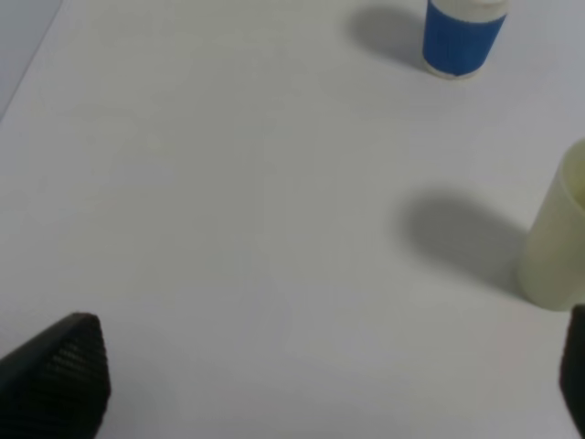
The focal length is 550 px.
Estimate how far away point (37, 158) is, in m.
0.436
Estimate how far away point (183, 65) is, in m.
0.510
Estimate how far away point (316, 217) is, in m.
0.398
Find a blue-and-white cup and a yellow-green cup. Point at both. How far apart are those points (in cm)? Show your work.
Blue-and-white cup: at (462, 42), depth ≈ 44.7 cm
Yellow-green cup: at (556, 247), depth ≈ 30.6 cm
Difference across the image ≈ 15.6 cm
Depth difference = 44.7 − 30.6 = 14.1 cm
Distance = √(difference across the image² + depth difference²) = √(15.6² + 14.1²) = 21.0 cm
